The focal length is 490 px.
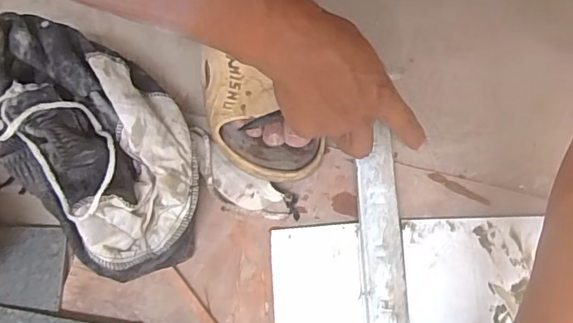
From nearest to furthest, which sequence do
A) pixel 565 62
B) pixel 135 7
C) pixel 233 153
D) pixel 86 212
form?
pixel 135 7 → pixel 86 212 → pixel 233 153 → pixel 565 62

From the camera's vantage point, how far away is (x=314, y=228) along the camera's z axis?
44.7cm

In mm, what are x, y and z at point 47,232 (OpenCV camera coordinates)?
(-223, 68, 464)

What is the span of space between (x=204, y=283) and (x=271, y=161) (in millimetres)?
128

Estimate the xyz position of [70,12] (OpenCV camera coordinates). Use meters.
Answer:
(-0.236, -0.161, 0.565)

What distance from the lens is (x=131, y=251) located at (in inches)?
16.48

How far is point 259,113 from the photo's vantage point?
44.5 centimetres

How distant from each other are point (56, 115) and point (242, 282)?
21.3 cm

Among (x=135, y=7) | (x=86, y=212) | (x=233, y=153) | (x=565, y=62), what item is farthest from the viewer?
(x=565, y=62)

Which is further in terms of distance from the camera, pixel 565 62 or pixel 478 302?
pixel 565 62

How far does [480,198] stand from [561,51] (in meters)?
0.19

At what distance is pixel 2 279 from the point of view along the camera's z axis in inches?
17.65

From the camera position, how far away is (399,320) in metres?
0.39

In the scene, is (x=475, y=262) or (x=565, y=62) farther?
(x=565, y=62)

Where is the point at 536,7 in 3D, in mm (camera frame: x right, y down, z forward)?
(275, -167, 535)

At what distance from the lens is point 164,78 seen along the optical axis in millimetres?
532

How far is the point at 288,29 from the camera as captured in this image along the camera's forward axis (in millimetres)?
335

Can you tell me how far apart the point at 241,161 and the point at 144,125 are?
0.09 metres

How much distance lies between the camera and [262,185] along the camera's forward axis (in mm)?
452

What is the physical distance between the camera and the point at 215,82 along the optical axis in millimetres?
457

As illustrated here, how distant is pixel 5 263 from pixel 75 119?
5.95 inches

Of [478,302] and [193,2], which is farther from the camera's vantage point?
[478,302]

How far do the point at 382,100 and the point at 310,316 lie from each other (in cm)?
19.8
